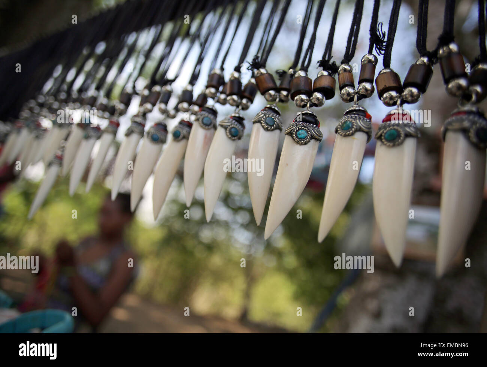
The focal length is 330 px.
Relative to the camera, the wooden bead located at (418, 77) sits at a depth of 5.1 inches.
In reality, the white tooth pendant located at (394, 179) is 0.6 inches wide.
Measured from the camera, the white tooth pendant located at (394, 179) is 4.8 inches away.
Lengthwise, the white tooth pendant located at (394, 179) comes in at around 2.3 inches.
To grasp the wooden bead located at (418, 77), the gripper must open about 0.4 inches.
